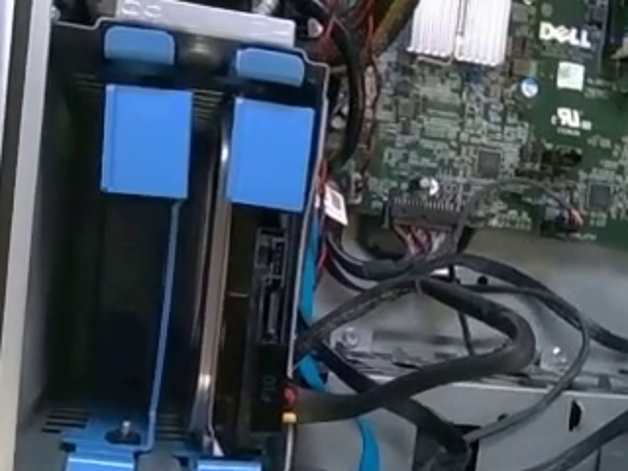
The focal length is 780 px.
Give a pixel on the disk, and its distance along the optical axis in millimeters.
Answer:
[258, 299], 202 millimeters

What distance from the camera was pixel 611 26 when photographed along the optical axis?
37.6 centimetres

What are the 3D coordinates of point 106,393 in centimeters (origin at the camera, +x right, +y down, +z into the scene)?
(-8.1, 6.2, 29.9)

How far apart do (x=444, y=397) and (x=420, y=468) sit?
2.6 cm

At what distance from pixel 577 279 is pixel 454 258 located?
82 mm

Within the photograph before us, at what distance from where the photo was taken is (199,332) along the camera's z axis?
207mm

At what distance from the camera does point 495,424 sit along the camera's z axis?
27.1 cm

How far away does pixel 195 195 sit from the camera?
21.5 centimetres

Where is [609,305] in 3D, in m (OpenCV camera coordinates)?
(0.148, 0.035, 0.392)

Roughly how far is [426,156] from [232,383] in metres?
0.19

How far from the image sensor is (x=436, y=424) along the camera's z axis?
25.9 cm

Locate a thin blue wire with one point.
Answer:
(367,460)

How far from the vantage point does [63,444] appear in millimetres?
208

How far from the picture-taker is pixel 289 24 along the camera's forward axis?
202 mm

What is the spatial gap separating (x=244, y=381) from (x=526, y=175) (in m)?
0.21

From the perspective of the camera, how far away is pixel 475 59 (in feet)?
1.17

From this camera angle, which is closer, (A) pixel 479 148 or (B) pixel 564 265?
(A) pixel 479 148

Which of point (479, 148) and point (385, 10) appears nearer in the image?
point (385, 10)

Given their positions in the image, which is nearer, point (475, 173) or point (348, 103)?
point (348, 103)
